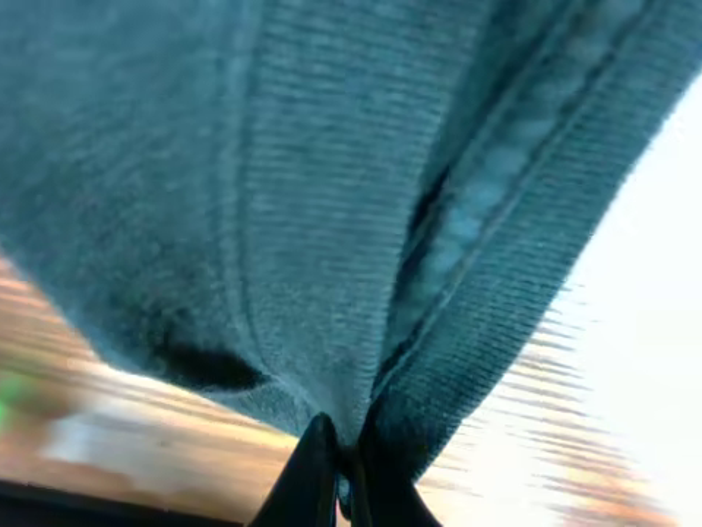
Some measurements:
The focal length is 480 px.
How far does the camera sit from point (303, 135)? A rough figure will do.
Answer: The depth is 117 mm.
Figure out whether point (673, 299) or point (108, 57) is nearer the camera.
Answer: The nearer one is point (108, 57).
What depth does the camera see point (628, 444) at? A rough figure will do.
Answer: About 208 mm from the camera.
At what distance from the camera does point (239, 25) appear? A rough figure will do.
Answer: 110 mm.
